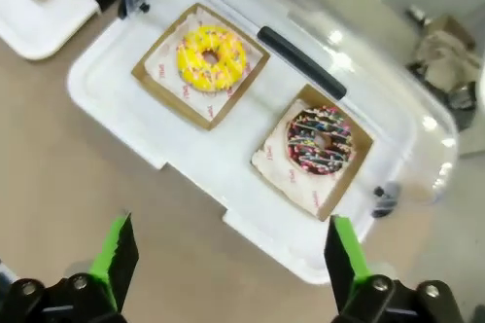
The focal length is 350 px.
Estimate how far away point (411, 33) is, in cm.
165.7
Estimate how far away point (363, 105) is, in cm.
50.9
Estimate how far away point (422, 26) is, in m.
1.680
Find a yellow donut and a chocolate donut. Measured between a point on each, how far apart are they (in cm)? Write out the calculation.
Yellow donut: pixel (209, 43), depth ≈ 46.5 cm
Chocolate donut: pixel (320, 143), depth ≈ 46.1 cm
Offset in the image plane ≈ 20.2 cm
Depth offset = 46.5 − 46.1 = 0.4 cm
Total distance = √(offset in the image plane² + depth offset²) = √(20.2² + 0.4²) = 20.2 cm
